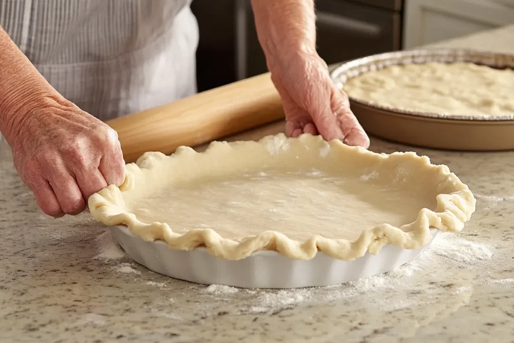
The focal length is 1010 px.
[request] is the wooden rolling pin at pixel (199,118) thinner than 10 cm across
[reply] Yes.
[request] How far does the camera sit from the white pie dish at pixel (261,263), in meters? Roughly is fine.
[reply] Around 0.77 m.
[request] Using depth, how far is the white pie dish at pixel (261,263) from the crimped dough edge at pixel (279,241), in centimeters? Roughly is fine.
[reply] About 3 cm, straight-line.
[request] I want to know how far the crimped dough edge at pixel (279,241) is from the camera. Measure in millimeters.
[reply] It's 754 mm away.
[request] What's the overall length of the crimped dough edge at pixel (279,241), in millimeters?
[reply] Maybe 297 mm.
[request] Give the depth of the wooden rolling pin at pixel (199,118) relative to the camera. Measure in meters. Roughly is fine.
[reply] The depth is 1.08 m.
